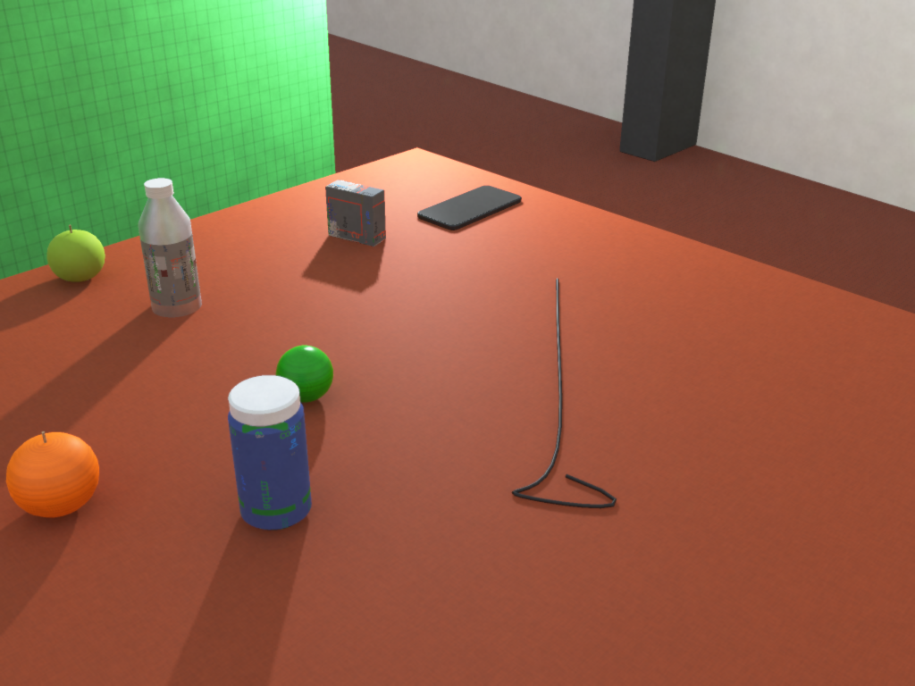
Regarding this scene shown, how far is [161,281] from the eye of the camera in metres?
1.118

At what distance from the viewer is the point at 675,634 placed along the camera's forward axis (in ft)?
2.367

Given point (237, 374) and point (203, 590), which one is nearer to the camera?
point (203, 590)

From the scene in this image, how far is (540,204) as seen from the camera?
1.455m

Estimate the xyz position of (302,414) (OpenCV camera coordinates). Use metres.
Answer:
(-0.125, 0.057, 0.787)

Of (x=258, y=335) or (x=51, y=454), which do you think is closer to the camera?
(x=51, y=454)

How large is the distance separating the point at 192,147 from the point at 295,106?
0.220 m

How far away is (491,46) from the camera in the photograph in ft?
14.053

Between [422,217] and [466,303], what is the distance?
0.263m

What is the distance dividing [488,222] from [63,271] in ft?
1.867

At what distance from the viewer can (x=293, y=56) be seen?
1.719 metres

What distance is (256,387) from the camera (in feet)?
2.576

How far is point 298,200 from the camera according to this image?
4.798ft

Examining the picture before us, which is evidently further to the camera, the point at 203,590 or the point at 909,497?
the point at 909,497

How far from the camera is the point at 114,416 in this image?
96.2 cm

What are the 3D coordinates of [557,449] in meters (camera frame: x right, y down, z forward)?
(0.093, 0.100, 0.914)

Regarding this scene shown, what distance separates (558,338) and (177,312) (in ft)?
1.458
